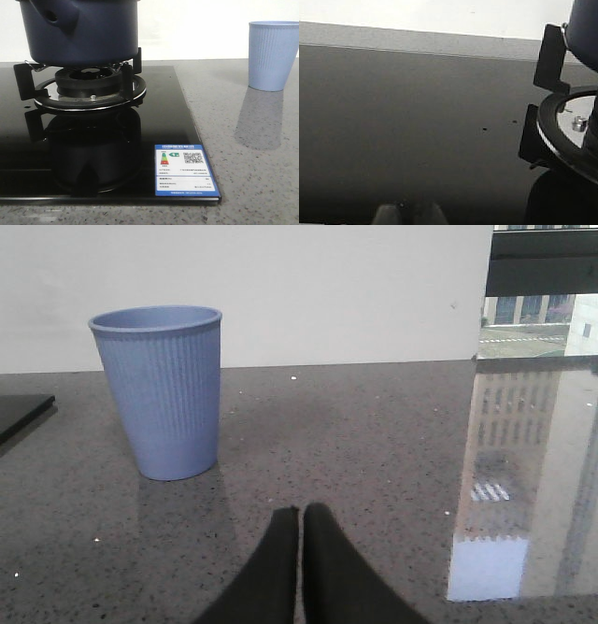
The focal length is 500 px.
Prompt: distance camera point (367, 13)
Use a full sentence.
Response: The camera is separated from point (367, 13) by 55.4 centimeters.

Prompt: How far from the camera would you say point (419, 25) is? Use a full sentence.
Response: Point (419, 25) is at a depth of 56.9 centimeters.

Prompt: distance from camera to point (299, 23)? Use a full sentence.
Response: The distance from the camera to point (299, 23) is 53.9 centimeters.

